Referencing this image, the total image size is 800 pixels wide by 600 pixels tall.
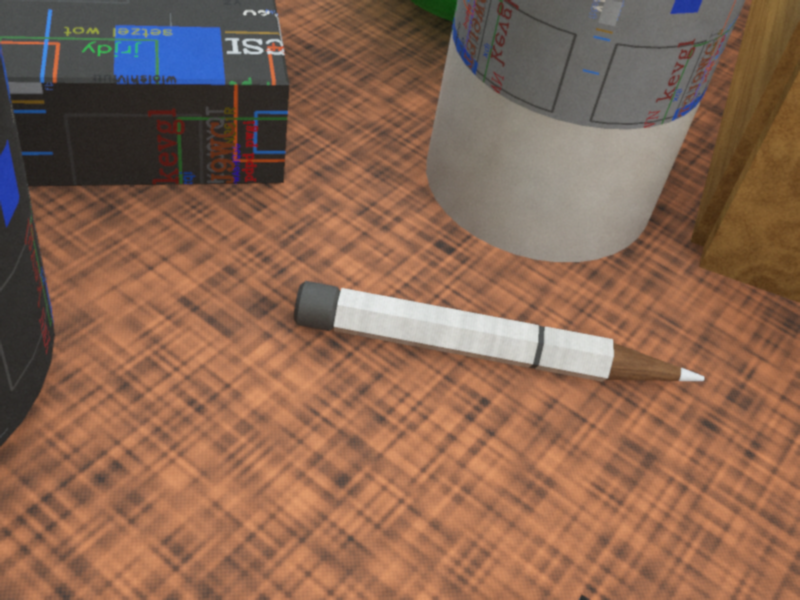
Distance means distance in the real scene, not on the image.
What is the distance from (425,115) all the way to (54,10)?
0.323 ft

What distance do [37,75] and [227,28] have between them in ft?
0.150

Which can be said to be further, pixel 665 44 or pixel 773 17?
pixel 773 17

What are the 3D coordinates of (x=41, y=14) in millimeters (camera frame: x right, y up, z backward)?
(-82, 66, -219)

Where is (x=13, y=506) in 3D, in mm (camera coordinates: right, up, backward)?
(-68, -36, -168)

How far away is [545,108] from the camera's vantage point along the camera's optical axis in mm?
201

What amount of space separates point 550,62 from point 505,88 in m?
0.013

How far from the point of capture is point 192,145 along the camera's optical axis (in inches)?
8.76

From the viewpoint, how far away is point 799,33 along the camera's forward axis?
0.198 meters

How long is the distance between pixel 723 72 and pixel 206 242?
0.178 m

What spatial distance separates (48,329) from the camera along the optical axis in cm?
18.0

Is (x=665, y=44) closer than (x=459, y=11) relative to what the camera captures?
Yes

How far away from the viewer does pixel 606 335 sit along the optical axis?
0.216m

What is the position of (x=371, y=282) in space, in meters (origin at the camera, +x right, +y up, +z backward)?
(-0.007, 0.004, -0.218)

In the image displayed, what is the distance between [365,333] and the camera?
0.661 feet

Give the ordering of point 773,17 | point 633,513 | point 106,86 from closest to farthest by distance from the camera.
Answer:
1. point 633,513
2. point 106,86
3. point 773,17

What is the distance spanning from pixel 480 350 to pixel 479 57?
0.207 feet

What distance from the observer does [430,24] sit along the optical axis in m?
0.297

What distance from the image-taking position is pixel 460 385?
20.1 cm

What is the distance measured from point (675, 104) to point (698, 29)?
0.73 inches

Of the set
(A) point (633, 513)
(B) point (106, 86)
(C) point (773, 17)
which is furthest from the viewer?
(C) point (773, 17)

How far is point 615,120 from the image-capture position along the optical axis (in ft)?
0.657
